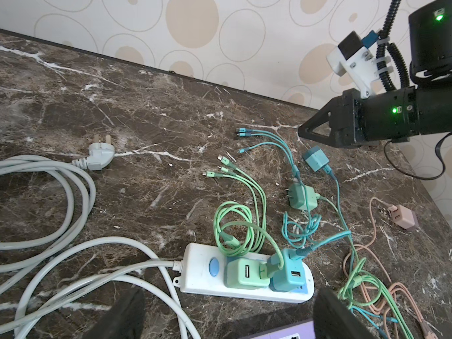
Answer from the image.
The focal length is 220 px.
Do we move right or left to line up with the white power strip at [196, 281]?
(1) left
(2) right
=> 1
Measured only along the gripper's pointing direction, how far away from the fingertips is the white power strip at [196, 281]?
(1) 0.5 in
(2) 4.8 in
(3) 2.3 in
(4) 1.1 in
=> 2
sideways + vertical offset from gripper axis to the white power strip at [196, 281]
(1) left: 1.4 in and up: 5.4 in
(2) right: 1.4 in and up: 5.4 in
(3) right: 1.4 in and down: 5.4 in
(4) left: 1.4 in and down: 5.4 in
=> 4
